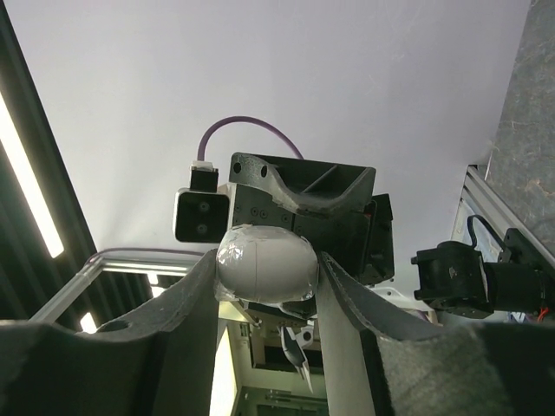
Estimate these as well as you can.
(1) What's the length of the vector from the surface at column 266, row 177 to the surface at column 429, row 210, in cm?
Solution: 62.9 cm
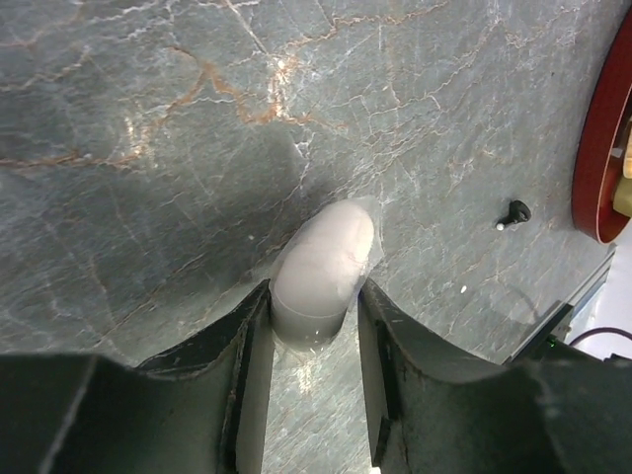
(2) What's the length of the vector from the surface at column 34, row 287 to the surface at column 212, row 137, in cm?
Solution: 6.5 cm
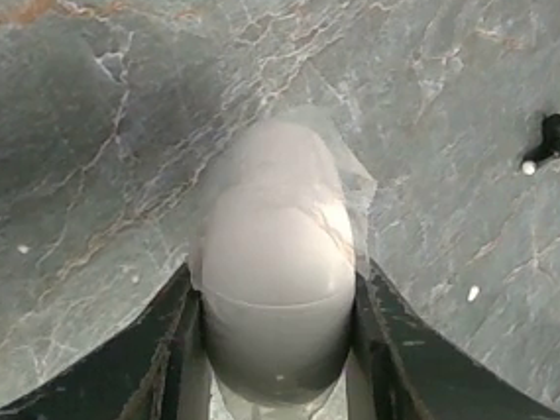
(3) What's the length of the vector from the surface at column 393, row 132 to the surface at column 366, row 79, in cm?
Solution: 2.4 cm
